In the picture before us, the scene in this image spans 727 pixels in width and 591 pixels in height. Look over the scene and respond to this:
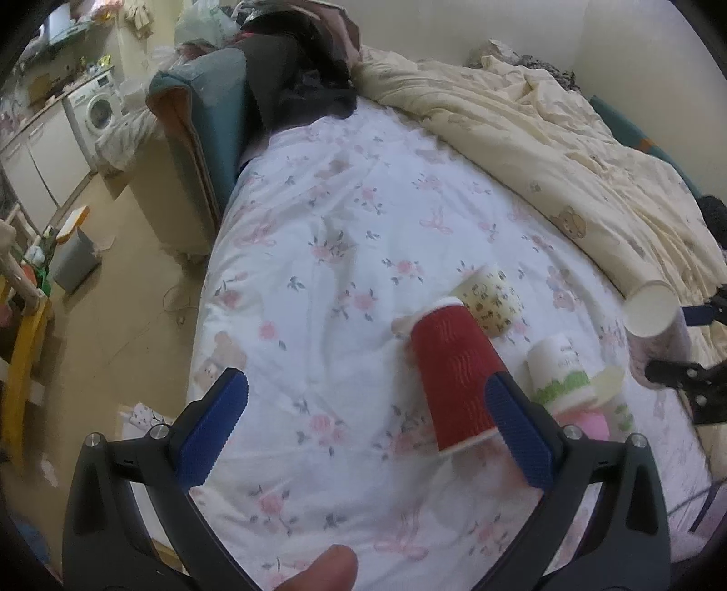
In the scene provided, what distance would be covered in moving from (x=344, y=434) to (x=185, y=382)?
0.677 metres

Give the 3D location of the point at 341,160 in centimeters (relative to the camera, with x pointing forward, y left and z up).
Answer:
(42.6, 3.9, 21.7)

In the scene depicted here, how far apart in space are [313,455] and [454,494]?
0.437ft

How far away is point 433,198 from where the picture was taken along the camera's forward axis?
1.336 feet

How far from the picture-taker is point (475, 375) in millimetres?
192

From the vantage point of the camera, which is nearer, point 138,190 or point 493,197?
point 493,197

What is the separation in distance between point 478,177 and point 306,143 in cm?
32.1

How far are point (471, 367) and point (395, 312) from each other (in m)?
0.115

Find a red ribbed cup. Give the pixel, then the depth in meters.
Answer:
[455, 378], 0.199 meters

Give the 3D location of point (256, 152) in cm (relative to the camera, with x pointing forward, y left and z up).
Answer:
(39.4, 17.8, 22.8)

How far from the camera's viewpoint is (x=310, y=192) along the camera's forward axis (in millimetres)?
370

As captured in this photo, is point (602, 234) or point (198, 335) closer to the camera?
point (198, 335)

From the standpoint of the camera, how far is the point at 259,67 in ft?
1.177

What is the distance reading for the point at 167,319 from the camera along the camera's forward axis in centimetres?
75.3

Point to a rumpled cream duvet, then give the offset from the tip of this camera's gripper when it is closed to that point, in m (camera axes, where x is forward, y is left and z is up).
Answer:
(568, 150), offset (0.379, -0.522, 0.397)

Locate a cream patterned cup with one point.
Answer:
(491, 305)

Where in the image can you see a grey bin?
[75, 259]

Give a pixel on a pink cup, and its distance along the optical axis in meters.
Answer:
(586, 421), 0.191 meters

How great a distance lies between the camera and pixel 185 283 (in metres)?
0.826

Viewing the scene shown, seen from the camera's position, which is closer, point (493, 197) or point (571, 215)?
point (571, 215)

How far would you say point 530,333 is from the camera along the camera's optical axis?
0.986ft

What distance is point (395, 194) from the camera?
0.399 metres
